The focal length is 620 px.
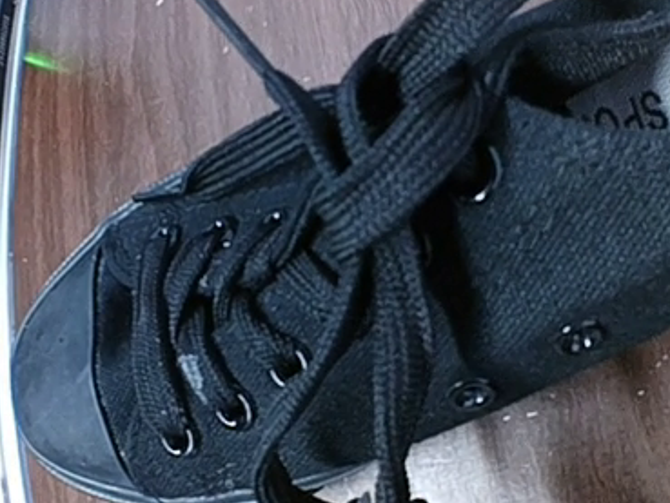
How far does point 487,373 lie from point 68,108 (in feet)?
0.73

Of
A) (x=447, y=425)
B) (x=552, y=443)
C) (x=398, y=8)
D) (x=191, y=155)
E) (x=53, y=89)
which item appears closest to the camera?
(x=447, y=425)

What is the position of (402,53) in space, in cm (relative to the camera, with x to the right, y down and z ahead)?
(0.9, -2.7, 7.9)

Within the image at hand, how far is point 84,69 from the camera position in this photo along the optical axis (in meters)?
0.24

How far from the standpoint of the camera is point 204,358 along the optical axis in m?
0.12

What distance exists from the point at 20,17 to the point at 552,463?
0.33 meters

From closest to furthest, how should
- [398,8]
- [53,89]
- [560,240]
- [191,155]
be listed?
[560,240] < [398,8] < [191,155] < [53,89]

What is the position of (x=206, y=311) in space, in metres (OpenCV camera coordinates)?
(-0.027, 0.012, 0.125)

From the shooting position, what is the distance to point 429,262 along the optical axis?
3.52 inches

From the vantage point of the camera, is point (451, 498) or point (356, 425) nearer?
point (356, 425)

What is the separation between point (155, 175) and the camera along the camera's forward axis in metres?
0.21

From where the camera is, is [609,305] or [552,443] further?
[552,443]

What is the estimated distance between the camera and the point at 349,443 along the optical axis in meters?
0.11

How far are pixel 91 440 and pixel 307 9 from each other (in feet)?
0.46

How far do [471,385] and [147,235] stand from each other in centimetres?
8.8

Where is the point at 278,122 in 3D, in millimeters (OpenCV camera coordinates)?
(-11, -25, 119)

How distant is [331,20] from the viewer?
17.9 cm

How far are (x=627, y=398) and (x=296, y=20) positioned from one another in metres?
0.15

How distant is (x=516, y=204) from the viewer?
8.2 centimetres

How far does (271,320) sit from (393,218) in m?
0.04

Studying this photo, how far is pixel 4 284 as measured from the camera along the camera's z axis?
0.808 feet

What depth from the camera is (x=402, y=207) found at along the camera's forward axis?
0.256ft

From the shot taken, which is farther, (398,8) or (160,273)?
(398,8)
